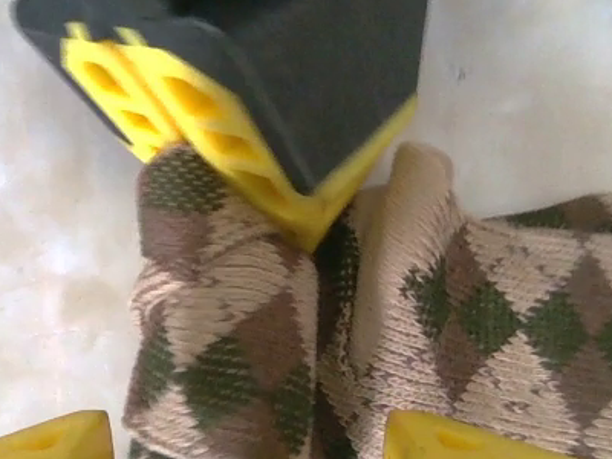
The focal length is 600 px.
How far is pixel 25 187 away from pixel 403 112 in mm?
103

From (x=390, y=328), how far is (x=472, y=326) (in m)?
0.02

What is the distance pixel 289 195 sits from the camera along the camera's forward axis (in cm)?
10.3

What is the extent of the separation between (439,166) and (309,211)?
0.04m

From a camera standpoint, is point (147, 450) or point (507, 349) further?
point (507, 349)

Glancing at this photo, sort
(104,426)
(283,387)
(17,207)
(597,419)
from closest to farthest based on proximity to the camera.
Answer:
(104,426) < (283,387) < (597,419) < (17,207)

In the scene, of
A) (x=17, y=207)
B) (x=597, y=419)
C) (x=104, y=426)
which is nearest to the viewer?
(x=104, y=426)

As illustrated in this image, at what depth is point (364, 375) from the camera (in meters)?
0.12

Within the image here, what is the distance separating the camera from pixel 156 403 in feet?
0.32

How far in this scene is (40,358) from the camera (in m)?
0.14

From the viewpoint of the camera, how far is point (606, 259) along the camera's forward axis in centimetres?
13.6

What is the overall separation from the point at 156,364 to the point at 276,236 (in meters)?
0.03

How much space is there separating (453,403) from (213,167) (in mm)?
67

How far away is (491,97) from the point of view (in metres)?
0.17

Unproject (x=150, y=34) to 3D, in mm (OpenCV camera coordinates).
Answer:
(-21, -27, 80)

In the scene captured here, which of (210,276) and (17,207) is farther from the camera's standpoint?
(17,207)

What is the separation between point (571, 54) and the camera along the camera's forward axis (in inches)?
6.72

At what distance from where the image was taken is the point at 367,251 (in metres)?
0.13

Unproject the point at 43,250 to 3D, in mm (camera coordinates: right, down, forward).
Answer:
(-68, 5, 151)

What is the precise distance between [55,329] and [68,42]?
0.08m

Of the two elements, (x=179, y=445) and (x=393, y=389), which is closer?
(x=179, y=445)

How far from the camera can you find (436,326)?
12.6 centimetres

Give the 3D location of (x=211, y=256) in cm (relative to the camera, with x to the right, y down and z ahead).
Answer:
(-1.7, 0.5, 10.5)
